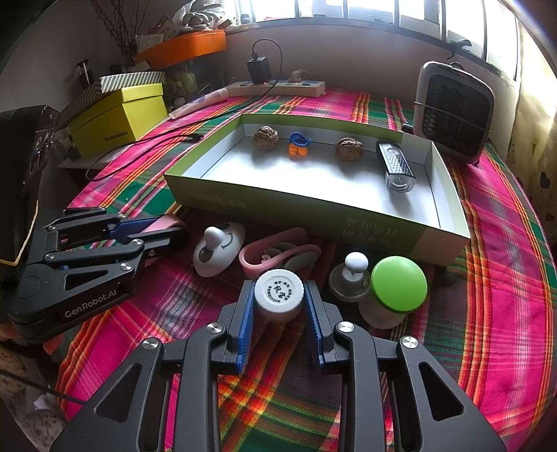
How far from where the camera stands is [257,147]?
243 mm

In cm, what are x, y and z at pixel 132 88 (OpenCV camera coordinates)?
(-30.4, -30.6, 29.6)

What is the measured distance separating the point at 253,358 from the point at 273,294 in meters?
0.040

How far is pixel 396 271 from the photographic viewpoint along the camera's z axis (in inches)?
3.87

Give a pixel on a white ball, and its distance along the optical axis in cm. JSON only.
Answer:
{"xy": [356, 262], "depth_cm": 10.4}

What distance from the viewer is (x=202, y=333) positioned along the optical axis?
0.074 metres

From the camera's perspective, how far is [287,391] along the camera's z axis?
0.297 ft

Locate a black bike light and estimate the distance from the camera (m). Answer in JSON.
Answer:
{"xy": [397, 167], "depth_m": 0.164}

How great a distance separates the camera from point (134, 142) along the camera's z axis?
1.160 ft

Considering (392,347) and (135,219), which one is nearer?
(392,347)

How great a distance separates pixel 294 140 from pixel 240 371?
21.1cm

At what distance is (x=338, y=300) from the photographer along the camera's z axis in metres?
0.121

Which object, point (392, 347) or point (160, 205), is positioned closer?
point (392, 347)

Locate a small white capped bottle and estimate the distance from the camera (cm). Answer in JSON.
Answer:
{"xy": [279, 295], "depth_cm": 10.9}

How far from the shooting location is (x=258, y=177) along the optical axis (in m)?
0.203

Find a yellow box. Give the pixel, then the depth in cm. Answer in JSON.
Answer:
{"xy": [118, 118], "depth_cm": 31.1}

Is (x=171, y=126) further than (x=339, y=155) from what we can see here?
Yes

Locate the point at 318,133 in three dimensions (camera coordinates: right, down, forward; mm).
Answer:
(49, -118, 230)

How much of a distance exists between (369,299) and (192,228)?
14.4cm

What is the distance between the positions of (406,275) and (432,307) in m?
0.046

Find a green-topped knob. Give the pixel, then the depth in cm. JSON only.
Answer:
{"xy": [397, 288], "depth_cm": 9.2}

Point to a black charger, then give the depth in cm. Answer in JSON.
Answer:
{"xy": [259, 70], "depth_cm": 39.5}

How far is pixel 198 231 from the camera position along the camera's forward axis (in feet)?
0.551
